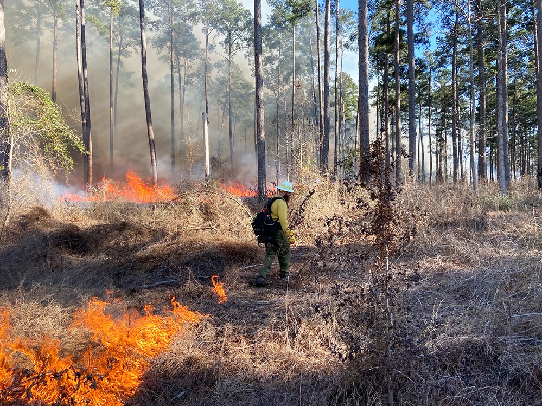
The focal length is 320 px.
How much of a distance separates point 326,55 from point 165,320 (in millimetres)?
15606

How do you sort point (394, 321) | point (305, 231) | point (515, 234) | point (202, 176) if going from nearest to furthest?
point (394, 321)
point (515, 234)
point (305, 231)
point (202, 176)

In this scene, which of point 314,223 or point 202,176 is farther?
point 202,176

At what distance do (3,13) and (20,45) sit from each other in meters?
28.2

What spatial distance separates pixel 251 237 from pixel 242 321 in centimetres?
394

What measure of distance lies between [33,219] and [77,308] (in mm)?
5756

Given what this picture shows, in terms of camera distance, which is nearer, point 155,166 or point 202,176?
point 202,176

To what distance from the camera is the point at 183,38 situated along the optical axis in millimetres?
35375

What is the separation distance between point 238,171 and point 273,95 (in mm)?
13426

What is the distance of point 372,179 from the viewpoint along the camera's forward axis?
2848 mm

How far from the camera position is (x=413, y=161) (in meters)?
15.6

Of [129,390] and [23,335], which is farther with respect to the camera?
[23,335]

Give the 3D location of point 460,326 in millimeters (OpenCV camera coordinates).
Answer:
(2125, 1382, 3615)

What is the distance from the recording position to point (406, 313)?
3.89 meters

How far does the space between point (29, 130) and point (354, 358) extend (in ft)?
35.6

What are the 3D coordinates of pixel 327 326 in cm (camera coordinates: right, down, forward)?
(67, 146, 381)

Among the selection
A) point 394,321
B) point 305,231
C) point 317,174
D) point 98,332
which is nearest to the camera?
point 394,321

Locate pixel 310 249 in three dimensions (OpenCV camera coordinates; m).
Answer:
(0.95, 1.13, 7.80)

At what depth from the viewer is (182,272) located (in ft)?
21.9

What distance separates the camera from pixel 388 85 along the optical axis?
21875 millimetres

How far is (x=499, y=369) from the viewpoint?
3.08 m

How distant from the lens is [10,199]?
8.61m

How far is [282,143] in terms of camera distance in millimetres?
39656
